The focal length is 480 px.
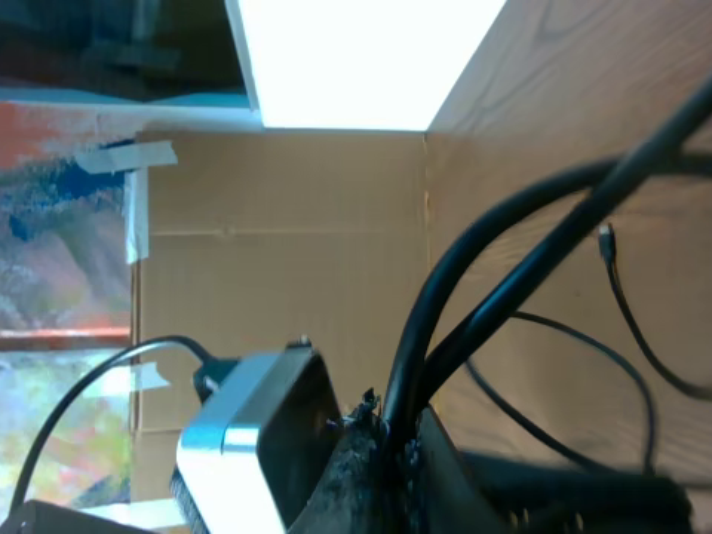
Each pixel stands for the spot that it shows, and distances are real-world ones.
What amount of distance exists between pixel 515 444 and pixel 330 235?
1.807ft

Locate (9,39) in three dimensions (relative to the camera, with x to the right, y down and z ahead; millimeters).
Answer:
(-658, -434, 932)

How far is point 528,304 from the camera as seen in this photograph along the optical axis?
0.571m

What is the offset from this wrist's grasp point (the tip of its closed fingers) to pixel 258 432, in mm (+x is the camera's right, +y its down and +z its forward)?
(-26, 4, 18)

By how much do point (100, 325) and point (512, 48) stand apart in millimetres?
864

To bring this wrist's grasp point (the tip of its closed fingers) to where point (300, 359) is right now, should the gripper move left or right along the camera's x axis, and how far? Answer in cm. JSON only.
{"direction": "left", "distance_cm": 1.9}

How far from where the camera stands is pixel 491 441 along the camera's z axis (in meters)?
0.705

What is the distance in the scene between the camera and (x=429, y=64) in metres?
0.791

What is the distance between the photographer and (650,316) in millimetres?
367

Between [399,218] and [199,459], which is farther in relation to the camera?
[399,218]

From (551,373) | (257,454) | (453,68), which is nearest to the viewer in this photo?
(257,454)

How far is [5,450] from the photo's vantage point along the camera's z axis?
0.900m

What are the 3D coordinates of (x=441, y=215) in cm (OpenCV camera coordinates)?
(16.8, -10.0, 93.9)

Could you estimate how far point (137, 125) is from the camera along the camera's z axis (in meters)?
0.993

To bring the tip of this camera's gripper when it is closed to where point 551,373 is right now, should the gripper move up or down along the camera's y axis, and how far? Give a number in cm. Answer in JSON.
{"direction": "down", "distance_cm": 8.3}

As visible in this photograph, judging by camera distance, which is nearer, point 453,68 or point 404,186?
point 453,68

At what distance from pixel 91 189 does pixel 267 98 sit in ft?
1.304

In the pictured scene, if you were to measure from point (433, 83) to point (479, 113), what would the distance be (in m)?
0.165

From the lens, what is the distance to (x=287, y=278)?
983mm

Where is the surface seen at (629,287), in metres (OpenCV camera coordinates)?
(0.228, 0.017, 0.390)

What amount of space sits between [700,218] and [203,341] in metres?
0.850

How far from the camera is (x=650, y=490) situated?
125 mm

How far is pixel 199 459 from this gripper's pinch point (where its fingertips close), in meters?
0.047

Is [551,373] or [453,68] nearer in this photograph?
[551,373]

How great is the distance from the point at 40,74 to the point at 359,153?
660 mm

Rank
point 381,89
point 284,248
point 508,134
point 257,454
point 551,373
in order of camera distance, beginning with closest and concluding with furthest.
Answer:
1. point 257,454
2. point 551,373
3. point 508,134
4. point 381,89
5. point 284,248

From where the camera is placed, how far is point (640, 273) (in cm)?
37.7
